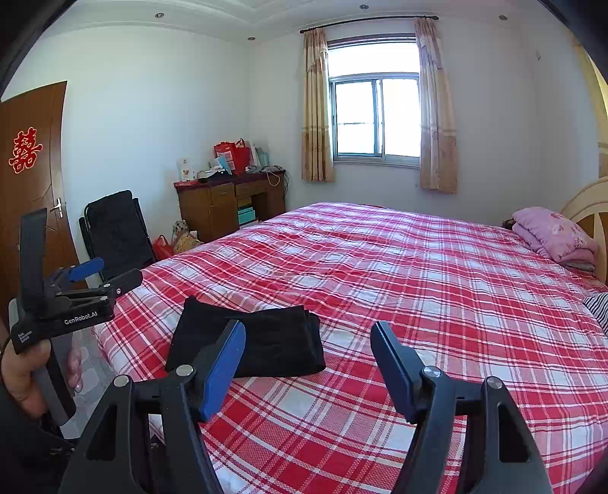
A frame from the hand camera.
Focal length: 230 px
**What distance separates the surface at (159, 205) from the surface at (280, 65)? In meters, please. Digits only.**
2.256

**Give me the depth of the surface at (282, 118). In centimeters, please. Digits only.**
248.1

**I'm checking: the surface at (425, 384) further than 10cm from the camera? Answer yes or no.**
No

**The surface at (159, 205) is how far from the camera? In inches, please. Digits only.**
77.5

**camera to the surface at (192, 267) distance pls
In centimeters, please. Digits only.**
67.3

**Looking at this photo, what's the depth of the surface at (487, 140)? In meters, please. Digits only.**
1.459

